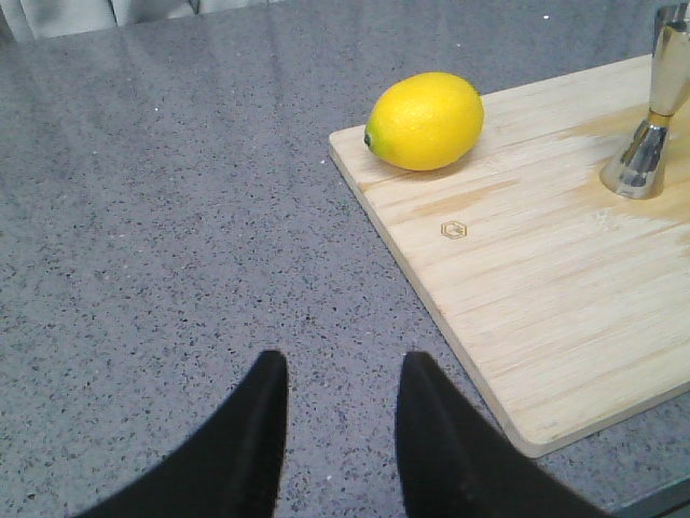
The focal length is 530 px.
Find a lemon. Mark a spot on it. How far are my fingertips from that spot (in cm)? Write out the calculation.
Where the fingertips would meet: at (343, 388), depth ≈ 11.6 cm
Lemon: at (425, 123), depth ≈ 34.1 cm
Ahead = object depth - fingertip depth = 34.1 - 11.6 = 22.5 cm
Right of the fingertips ≈ 5.2 cm
Down from the fingertips ≈ -10.6 cm
Distance = √(ahead² + right² + down²) = √(22.5² + 5.2² + (-10.6)²) = 25.4 cm
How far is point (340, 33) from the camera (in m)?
0.601
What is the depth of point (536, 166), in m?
0.392
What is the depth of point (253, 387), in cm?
9.4
